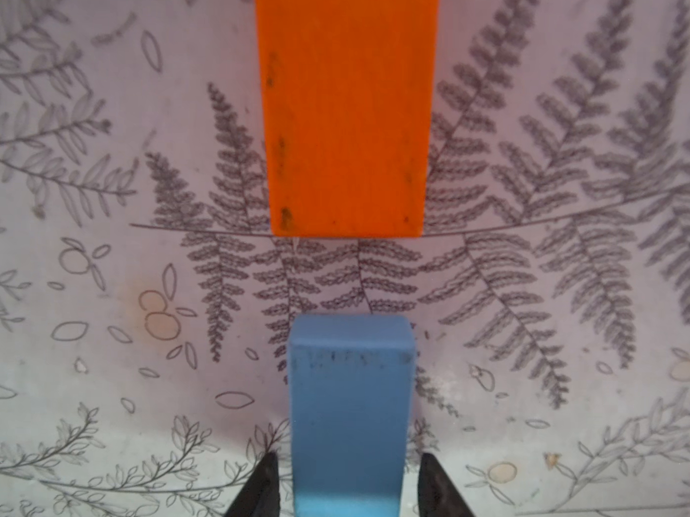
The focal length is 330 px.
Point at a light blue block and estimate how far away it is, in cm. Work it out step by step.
Pixel: (351, 406)
Opposite edges: (291, 439), (406, 439)
Size in the image = 406 - 291 = 115 px
Real size ~ 2.7 cm
Distance = focal length * real size / size in the image = 330 * 2.7 / 115 = 7.7 cm
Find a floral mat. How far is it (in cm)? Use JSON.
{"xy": [43, 289], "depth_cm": 8.0}
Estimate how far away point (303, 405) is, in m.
0.074
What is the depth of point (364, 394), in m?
0.073
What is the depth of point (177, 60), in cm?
6.4
